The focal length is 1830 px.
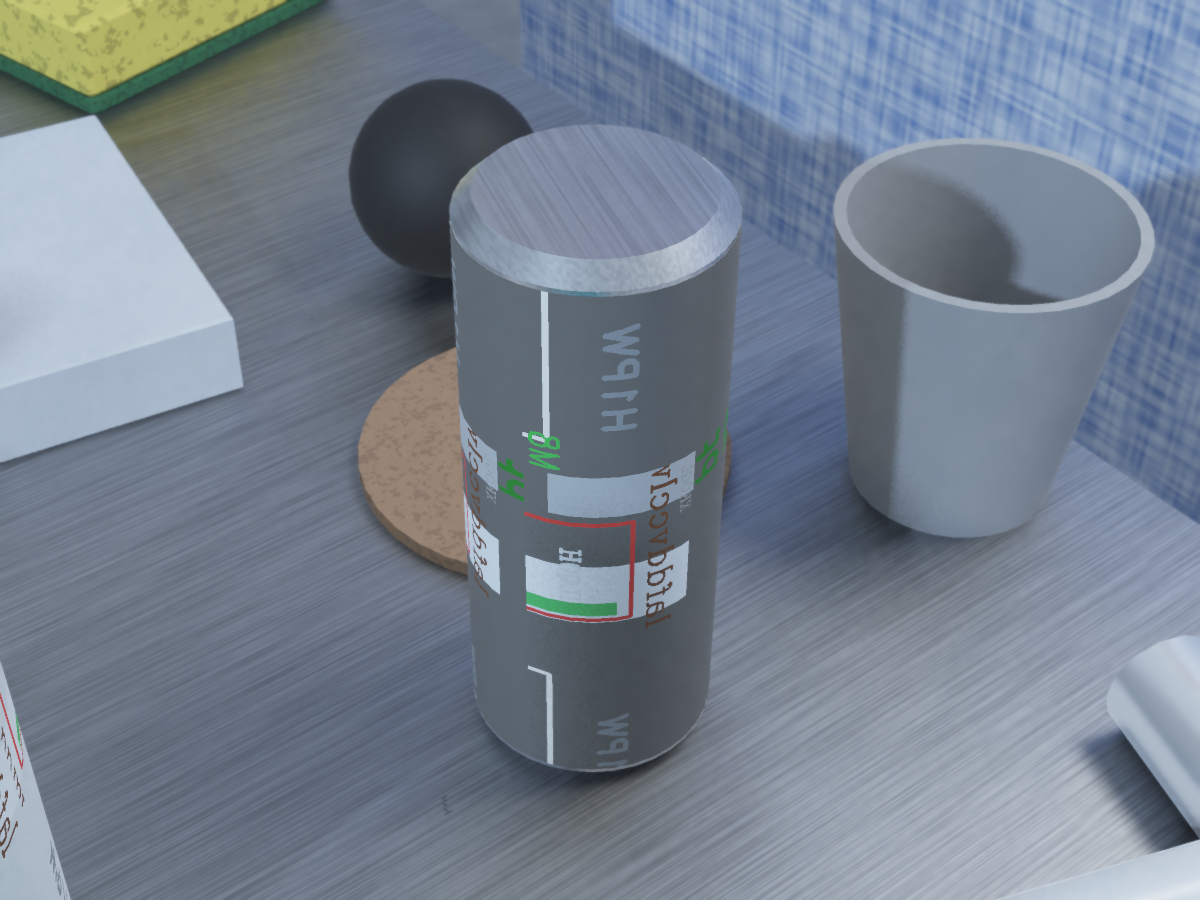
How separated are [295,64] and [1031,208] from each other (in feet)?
0.951

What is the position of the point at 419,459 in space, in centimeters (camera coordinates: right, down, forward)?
(-4.6, 0.2, 47.1)

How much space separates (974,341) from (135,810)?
20.9 cm

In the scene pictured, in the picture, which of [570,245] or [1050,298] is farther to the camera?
[1050,298]

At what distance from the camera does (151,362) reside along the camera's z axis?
47.9cm

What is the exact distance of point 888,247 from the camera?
1.507 feet

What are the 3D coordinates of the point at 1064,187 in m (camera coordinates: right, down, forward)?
(0.114, -0.064, 0.448)

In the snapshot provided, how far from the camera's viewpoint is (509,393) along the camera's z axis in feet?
1.089

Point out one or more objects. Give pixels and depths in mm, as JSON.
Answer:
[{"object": "cup", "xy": [966, 370], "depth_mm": 413}]

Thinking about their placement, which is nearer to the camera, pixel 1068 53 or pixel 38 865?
pixel 38 865

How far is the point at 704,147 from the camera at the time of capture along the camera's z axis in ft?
2.872

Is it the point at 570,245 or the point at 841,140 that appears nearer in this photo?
the point at 570,245

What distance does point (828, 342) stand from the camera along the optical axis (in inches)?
20.37

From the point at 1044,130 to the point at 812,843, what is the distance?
1.286ft

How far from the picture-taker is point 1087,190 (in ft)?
1.455

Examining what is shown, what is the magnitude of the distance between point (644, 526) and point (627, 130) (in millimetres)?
75

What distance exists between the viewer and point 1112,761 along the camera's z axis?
402 mm

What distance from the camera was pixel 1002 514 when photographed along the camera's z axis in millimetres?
452
